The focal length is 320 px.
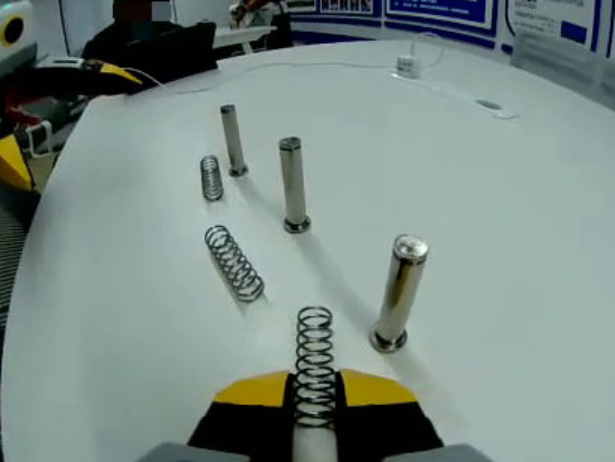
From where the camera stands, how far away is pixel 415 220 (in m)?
0.20

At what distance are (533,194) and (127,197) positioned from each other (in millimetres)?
347

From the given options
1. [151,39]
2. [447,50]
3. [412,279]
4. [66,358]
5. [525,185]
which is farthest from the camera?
[447,50]

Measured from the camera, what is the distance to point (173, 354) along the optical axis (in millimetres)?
133

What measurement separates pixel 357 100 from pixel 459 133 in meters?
0.15

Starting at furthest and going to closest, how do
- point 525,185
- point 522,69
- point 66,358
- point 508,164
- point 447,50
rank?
point 447,50, point 522,69, point 508,164, point 525,185, point 66,358

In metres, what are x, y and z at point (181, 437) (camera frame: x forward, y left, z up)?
(0.102, 0.052, -0.084)

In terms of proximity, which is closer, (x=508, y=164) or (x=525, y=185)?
(x=525, y=185)

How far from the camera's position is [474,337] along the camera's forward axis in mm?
130

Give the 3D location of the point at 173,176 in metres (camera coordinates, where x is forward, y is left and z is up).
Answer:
(0.262, 0.120, 0.048)

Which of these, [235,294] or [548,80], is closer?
[235,294]

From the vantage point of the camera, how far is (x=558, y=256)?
0.16 m

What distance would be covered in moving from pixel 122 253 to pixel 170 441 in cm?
13.2

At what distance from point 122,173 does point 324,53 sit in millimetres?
652

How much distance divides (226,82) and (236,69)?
0.12 metres

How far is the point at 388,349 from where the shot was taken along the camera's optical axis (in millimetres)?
130

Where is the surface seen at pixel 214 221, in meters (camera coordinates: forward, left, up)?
(0.209, 0.064, 0.006)

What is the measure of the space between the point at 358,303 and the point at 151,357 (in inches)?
4.18

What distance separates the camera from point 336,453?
9.7cm

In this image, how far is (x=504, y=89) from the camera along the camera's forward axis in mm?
492

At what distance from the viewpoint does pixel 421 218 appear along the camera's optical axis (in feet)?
0.65

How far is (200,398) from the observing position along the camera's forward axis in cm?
11.7
